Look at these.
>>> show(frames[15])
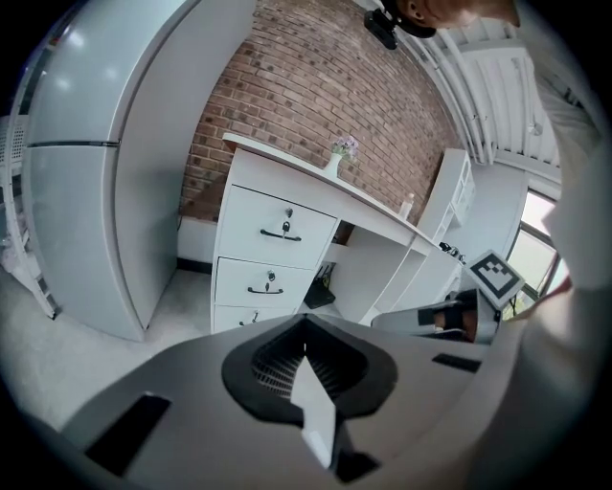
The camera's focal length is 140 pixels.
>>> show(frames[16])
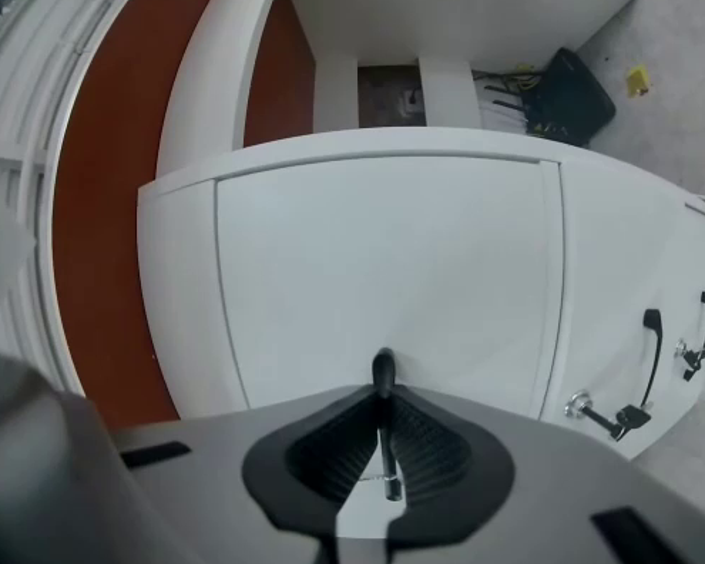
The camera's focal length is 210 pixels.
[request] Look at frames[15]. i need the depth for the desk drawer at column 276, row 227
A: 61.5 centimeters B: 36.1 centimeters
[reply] B: 36.1 centimeters
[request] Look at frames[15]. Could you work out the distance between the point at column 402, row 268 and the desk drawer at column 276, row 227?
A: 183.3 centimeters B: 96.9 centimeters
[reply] B: 96.9 centimeters
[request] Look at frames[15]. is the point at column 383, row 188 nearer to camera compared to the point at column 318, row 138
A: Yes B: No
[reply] B: No
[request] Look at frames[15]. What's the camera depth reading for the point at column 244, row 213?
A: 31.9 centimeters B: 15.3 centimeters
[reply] A: 31.9 centimeters
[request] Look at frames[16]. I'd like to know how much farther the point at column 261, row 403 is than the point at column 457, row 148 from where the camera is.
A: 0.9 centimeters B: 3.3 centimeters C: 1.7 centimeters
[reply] B: 3.3 centimeters
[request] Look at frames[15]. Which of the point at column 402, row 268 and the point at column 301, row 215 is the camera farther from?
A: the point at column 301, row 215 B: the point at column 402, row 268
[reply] B: the point at column 402, row 268
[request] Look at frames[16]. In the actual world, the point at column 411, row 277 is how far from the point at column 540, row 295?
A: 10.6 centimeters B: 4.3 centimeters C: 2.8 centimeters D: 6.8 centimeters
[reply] D: 6.8 centimeters
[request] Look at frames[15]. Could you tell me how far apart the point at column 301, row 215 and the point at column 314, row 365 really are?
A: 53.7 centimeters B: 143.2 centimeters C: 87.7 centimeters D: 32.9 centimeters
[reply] D: 32.9 centimeters
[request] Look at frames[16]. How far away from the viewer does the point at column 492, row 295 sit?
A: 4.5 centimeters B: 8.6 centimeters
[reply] B: 8.6 centimeters
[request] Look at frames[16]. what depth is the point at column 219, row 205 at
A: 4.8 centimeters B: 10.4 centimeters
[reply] B: 10.4 centimeters
